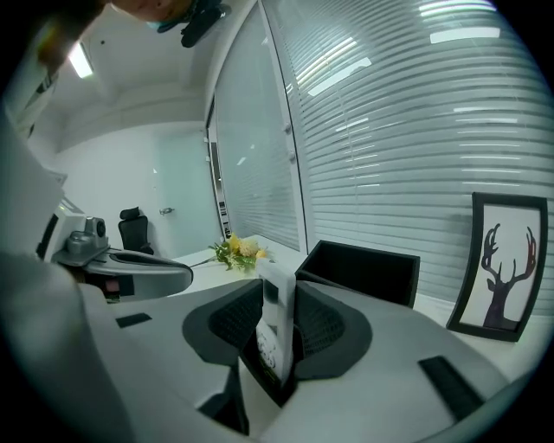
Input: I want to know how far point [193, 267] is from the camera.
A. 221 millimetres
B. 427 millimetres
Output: B. 427 millimetres
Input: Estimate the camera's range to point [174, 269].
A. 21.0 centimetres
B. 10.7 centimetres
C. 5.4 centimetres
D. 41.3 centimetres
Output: B. 10.7 centimetres
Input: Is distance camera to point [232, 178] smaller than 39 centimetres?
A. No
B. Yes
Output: A. No
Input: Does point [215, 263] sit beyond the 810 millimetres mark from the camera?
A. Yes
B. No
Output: B. No
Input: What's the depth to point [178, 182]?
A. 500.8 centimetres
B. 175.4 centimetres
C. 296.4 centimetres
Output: B. 175.4 centimetres
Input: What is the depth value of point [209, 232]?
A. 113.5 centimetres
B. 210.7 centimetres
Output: B. 210.7 centimetres
